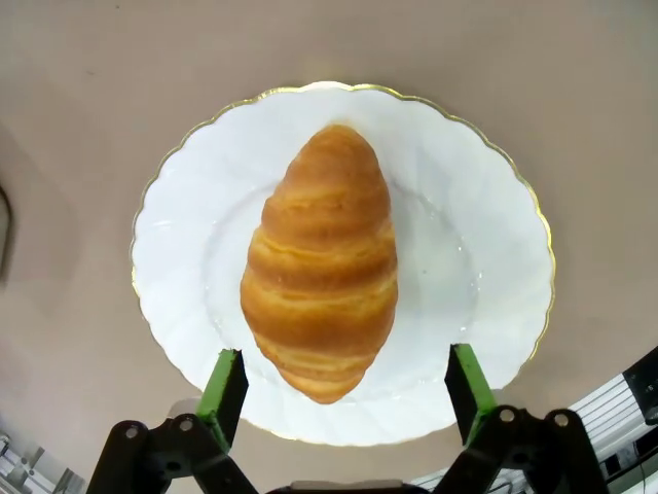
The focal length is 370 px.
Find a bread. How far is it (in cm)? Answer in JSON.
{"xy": [319, 287], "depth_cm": 13.6}
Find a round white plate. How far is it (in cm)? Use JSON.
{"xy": [471, 228], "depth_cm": 15.6}
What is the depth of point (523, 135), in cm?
14.1
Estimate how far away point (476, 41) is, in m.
0.126
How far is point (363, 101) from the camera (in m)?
0.132
